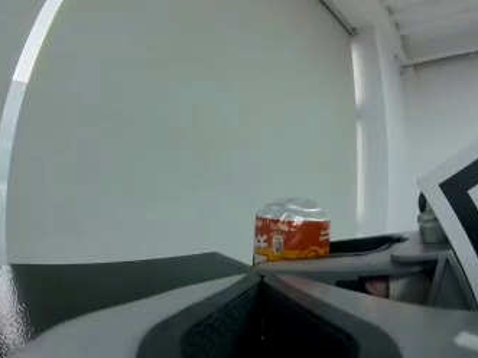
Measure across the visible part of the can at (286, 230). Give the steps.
Physical span: about 6.0 cm
Opposite edges: (255, 233), (330, 227)
Span in the image = sqrt((330 - 255)^2 + (233 - 227)^2) = 75 px
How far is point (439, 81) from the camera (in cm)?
195.8
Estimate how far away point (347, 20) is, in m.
1.568
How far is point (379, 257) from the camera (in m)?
0.102
